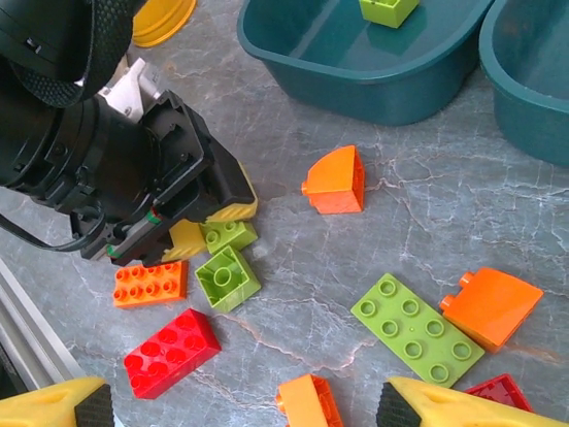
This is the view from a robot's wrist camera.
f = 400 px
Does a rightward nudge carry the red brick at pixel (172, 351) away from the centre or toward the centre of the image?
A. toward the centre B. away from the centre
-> A. toward the centre
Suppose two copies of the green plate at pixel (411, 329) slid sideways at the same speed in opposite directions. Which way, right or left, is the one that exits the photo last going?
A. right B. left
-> B. left
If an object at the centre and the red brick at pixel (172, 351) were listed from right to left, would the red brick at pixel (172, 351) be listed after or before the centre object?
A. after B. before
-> A. after
